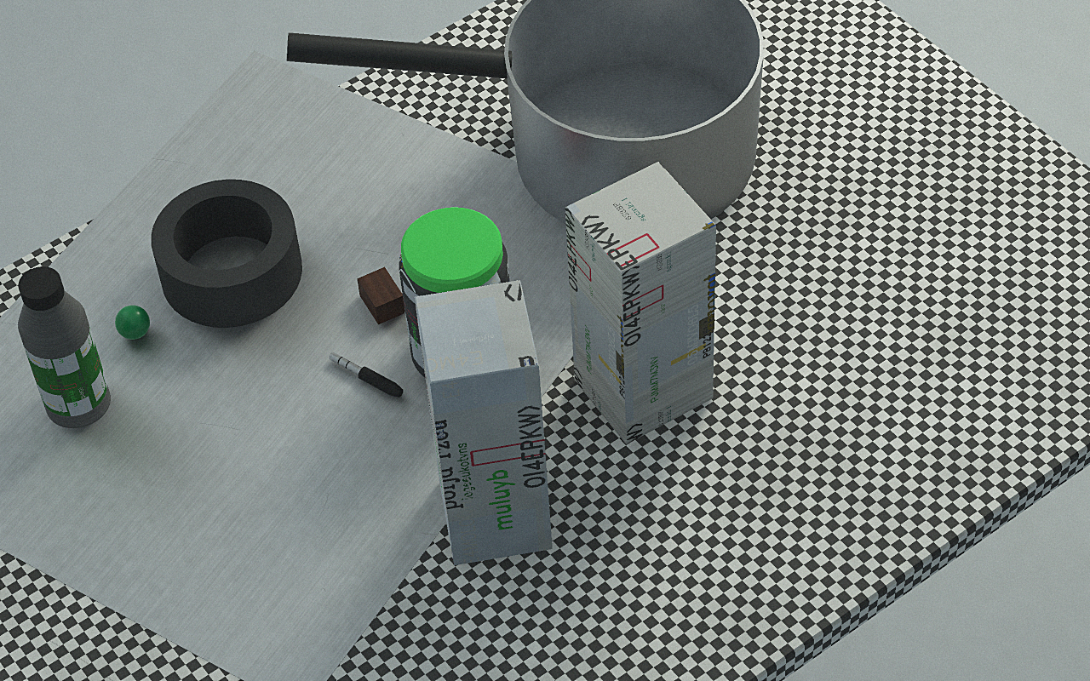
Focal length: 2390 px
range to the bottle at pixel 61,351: 1.70m
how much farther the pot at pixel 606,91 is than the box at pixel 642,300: 0.34m
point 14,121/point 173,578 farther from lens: point 14,121
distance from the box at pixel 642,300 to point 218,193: 0.40m
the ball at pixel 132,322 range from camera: 1.81m
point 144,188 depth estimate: 1.92m
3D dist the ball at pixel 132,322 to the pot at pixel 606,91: 0.44m
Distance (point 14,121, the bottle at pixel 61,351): 1.27m
